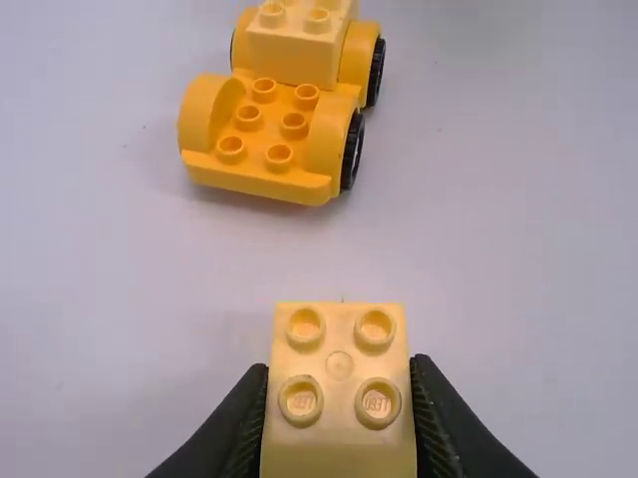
Input: I'd like the distance from the camera to the spot at pixel x=220, y=302. (in cm) Use a full sentence.
Output: Relative to the camera, the spot at pixel x=220, y=302 sits at a depth of 12 centimetres.
Input: depth check: the spot at pixel x=38, y=44 vs the spot at pixel x=271, y=157, which is farther
Use a full sentence.
Output: Of the spot at pixel x=38, y=44 and the spot at pixel x=271, y=157, the more distant from the viewpoint is the spot at pixel x=38, y=44.
Input: Is the spot at pixel x=267, y=371 farther from the camera than the spot at pixel x=95, y=62?
Output: no
